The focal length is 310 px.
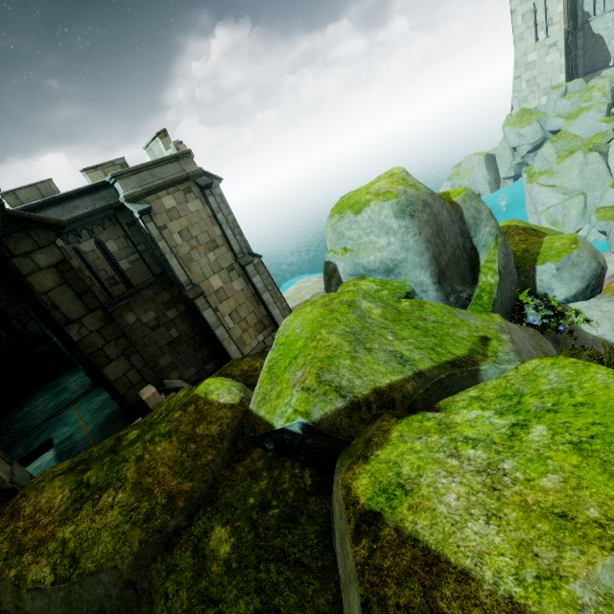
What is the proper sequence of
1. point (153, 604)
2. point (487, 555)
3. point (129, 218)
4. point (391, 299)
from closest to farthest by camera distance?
1. point (487, 555)
2. point (153, 604)
3. point (391, 299)
4. point (129, 218)

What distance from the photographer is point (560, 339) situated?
6.76 m

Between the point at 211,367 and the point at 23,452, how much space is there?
1055 centimetres

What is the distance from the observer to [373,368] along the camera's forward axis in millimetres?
3164

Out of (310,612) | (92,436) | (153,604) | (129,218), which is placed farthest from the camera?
(129,218)

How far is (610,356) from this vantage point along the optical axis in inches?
245

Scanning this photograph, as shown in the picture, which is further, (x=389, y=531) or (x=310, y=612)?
(x=310, y=612)

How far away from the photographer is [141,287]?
615 inches

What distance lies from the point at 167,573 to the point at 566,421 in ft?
10.5

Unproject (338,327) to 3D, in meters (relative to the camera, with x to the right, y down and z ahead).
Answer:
(0.37, 0.25, 3.65)

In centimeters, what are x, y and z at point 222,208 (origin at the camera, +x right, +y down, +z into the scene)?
(-485, -562, 1755)

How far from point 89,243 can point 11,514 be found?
13722 mm

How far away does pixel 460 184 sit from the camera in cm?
4594

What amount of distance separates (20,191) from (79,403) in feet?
42.7

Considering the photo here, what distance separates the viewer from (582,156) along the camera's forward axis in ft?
81.9

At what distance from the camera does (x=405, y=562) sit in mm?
1580

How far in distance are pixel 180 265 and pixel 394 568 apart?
16.3 metres

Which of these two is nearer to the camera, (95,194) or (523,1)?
(95,194)

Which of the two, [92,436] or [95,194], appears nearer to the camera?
[92,436]

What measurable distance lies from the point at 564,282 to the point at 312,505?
26.2ft

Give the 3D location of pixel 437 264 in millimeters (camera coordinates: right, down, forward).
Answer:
(2511, -819, 5887)

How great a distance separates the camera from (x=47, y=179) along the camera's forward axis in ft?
51.8

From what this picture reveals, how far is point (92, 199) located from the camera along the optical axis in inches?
557
